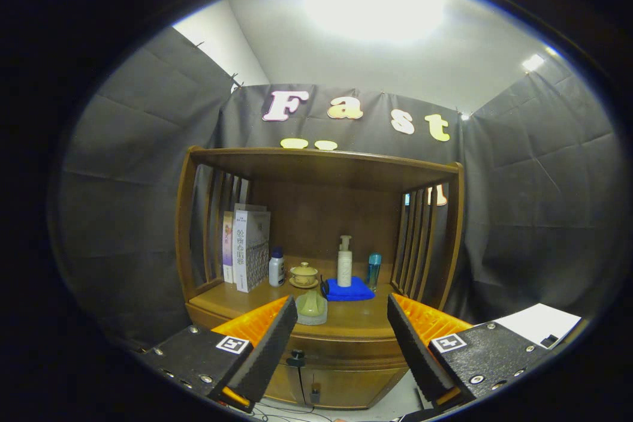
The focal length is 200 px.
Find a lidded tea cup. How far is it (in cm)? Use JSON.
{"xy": [304, 274], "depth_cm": 51.8}
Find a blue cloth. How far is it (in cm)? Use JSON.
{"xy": [347, 290], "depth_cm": 50.9}
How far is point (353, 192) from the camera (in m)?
0.659
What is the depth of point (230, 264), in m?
0.473
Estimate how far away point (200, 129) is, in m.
0.833
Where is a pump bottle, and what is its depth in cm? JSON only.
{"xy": [344, 261], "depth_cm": 56.3}
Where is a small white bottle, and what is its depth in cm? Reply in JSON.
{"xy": [276, 267], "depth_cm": 51.3}
